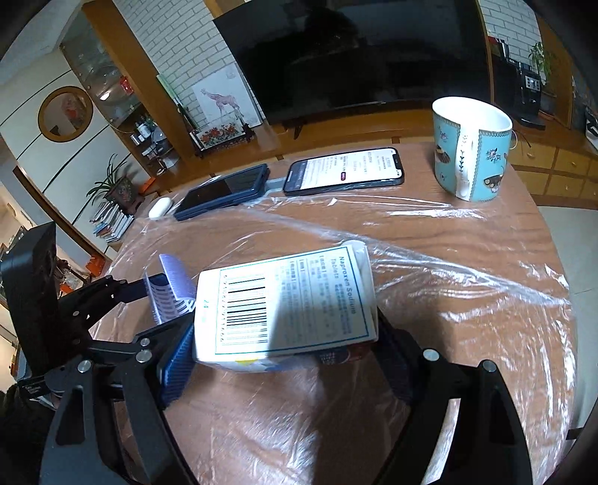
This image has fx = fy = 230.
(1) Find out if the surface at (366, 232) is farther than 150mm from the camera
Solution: yes
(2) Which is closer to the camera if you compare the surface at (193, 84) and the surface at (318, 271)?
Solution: surface at (318, 271)
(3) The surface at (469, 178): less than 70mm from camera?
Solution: no
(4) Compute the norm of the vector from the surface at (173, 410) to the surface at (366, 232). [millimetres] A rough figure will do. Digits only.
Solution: 251
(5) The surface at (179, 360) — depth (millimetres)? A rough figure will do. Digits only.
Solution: 76
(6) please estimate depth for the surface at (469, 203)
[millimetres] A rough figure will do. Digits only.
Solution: 171
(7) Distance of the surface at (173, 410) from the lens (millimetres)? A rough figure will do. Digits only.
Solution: 160
